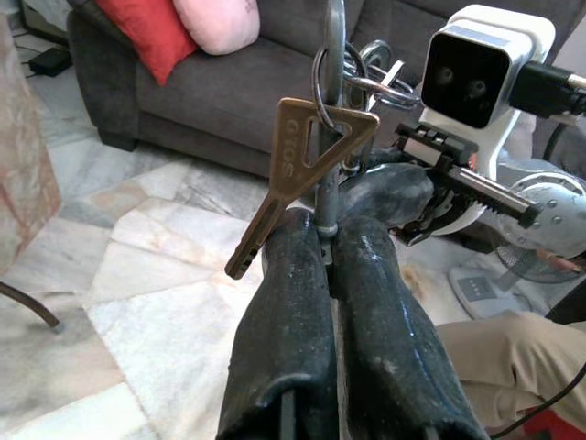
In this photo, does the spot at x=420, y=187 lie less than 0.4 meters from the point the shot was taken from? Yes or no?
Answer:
Yes
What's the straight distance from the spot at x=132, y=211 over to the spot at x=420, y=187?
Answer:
Just about 1.25 meters.
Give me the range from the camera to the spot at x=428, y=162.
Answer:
0.19 meters, roughly.
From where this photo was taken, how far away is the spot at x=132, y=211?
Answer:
1.25 meters.
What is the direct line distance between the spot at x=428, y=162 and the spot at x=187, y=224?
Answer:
About 1.18 meters.
